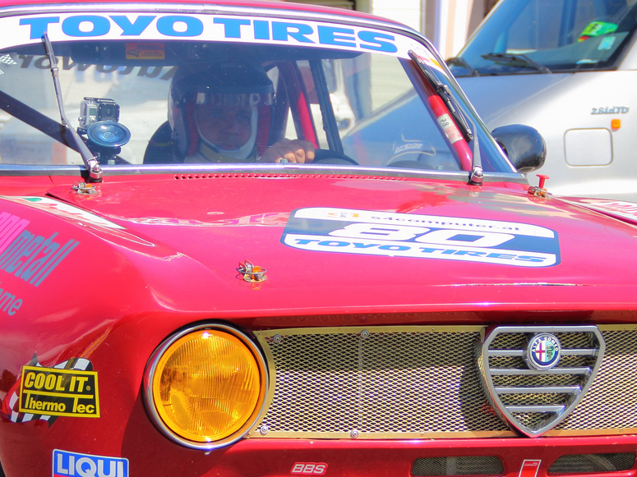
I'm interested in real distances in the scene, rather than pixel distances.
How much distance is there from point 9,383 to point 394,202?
113 centimetres

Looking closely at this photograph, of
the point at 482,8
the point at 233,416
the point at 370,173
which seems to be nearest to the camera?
the point at 233,416

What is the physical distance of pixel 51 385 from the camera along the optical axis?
2979 millimetres

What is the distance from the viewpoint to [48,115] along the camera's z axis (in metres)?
4.10

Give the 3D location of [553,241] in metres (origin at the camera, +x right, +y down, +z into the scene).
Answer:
(0.49, 0.01, 3.38)

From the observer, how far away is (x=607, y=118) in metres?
7.16

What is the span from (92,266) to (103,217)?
0.38 meters

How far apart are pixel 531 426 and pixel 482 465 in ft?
0.40

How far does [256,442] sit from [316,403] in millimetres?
142

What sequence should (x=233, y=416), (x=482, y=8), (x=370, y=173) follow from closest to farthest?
1. (x=233, y=416)
2. (x=370, y=173)
3. (x=482, y=8)

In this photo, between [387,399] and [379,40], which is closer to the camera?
[387,399]

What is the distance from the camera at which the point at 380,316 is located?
297 cm

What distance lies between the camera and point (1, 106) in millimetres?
4122

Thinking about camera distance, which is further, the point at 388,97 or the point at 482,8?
the point at 482,8

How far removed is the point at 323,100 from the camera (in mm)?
4512

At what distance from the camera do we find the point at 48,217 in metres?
3.29

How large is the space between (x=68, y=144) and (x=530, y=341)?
1479mm

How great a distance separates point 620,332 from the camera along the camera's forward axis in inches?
124

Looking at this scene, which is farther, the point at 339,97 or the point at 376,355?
the point at 339,97

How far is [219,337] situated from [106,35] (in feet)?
5.23

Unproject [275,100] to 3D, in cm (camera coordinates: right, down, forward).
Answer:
(-12, -37, 437)

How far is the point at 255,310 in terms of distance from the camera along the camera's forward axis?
2.89m

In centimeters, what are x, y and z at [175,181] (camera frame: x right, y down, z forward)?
(-35, -14, 392)
